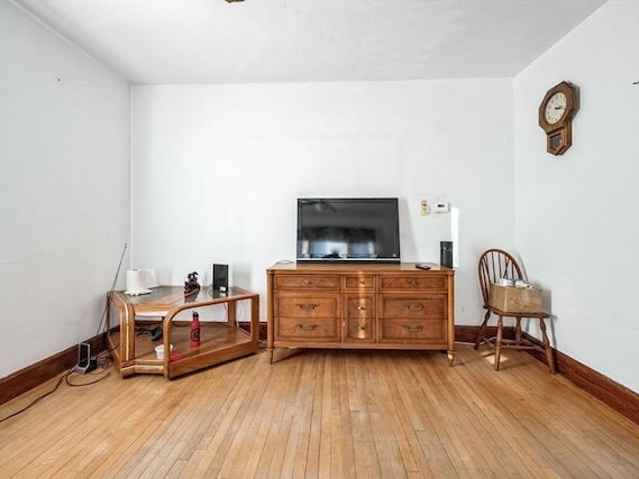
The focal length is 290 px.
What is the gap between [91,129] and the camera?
2.55 m

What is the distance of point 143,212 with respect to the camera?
3.02 metres

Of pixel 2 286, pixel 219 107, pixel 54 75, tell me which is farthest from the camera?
pixel 219 107

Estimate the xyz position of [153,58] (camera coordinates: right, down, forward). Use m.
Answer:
(-1.42, -1.55, 2.54)

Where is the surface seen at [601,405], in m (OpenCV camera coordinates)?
(1.76, 1.04, 1.82)

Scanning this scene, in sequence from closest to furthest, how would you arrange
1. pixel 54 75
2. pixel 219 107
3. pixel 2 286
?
pixel 2 286 → pixel 54 75 → pixel 219 107

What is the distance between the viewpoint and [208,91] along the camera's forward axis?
2976mm

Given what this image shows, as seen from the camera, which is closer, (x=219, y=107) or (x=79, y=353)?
(x=79, y=353)

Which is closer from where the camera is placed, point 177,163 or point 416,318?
point 416,318

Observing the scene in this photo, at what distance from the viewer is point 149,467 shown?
136 cm

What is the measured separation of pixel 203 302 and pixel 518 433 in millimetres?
2162

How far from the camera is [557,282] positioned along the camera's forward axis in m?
2.28

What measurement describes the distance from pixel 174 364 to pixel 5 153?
1761mm

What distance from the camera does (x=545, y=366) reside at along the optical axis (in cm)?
232

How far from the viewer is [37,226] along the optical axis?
2102 millimetres

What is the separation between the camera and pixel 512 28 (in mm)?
2118

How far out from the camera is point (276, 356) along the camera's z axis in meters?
2.58

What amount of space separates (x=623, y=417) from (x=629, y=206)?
1235mm

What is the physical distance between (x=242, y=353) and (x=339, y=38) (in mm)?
2639

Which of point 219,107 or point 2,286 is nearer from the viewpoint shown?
point 2,286

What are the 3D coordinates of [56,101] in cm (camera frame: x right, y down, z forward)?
(-198, -104, 224)

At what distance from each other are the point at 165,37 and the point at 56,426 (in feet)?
8.71

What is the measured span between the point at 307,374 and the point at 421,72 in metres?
2.82
